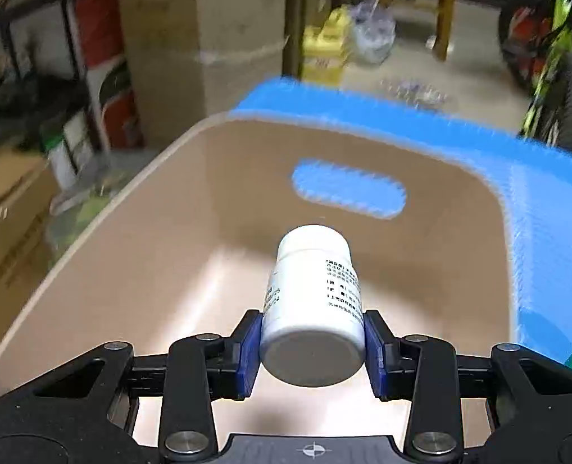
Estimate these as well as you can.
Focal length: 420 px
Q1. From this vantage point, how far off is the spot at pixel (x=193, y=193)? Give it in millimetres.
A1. 283 millimetres

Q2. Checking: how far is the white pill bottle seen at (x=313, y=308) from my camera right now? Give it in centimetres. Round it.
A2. 12 centimetres

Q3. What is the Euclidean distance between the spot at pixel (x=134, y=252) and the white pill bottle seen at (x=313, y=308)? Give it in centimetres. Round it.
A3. 15 centimetres

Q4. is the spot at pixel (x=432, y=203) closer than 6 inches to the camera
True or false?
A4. false

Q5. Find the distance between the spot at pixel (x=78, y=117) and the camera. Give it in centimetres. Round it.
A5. 95 centimetres

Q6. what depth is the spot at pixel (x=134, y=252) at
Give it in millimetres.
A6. 238 millimetres

